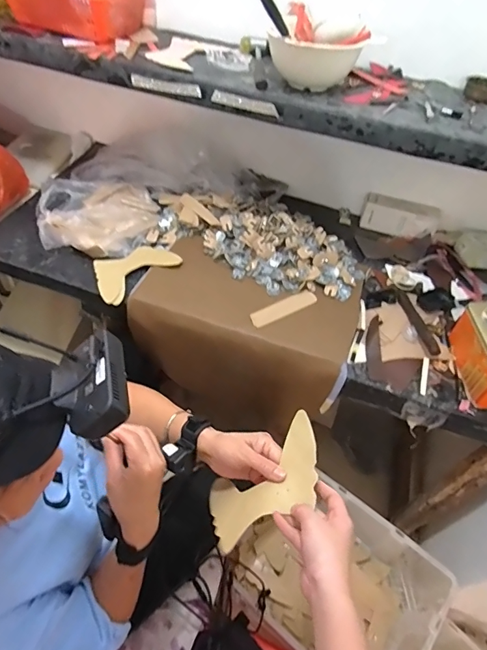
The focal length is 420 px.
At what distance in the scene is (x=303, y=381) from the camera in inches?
37.78

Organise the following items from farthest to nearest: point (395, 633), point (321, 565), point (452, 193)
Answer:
point (452, 193), point (395, 633), point (321, 565)

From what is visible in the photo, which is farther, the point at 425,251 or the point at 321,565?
the point at 425,251

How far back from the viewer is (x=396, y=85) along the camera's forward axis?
0.95 meters

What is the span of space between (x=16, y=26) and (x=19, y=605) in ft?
3.75

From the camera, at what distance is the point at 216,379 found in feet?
3.61

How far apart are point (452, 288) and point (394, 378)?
361 mm

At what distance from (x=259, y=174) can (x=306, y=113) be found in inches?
17.17

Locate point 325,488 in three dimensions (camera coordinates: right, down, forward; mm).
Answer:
(103, 206, 533)

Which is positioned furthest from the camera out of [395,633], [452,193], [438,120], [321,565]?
[452,193]

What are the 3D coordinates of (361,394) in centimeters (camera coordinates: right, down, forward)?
(25.4, 15.0, 91.3)

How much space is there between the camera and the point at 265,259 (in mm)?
1082

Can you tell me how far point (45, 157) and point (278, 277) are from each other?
0.85 m

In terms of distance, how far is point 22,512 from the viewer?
0.40 m

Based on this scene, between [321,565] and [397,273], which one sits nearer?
[321,565]

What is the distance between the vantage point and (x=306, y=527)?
47.1 cm

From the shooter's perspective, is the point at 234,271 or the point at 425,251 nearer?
the point at 234,271

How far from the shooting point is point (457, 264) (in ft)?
3.93

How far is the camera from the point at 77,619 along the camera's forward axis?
0.54 meters

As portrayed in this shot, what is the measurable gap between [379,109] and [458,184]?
1.552ft

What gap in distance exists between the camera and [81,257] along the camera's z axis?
1.05 metres

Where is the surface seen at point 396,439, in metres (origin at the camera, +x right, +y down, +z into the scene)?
(0.549, 0.409, 1.513)

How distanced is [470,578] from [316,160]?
3.897 feet
